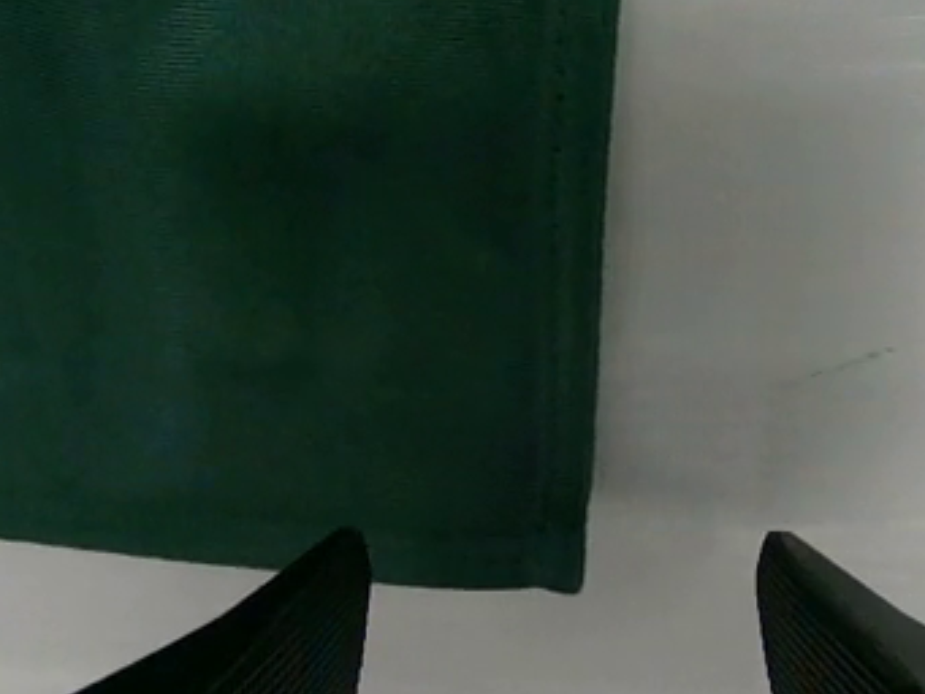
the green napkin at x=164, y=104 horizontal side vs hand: left
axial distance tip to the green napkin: 3.1 cm
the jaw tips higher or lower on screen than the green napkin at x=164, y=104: lower
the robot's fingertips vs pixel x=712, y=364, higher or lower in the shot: lower
